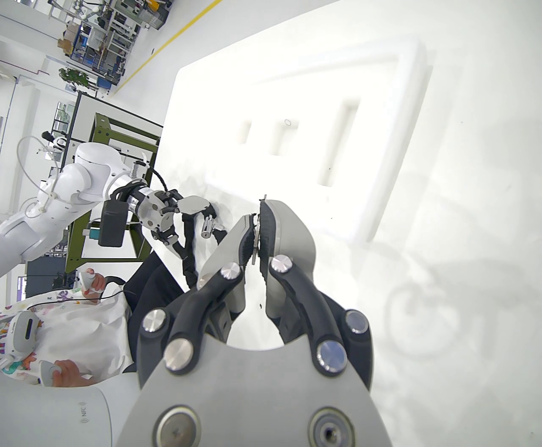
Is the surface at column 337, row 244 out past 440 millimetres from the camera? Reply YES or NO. NO
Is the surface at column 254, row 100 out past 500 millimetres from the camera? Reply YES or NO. NO
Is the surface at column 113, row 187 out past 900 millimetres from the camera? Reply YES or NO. NO
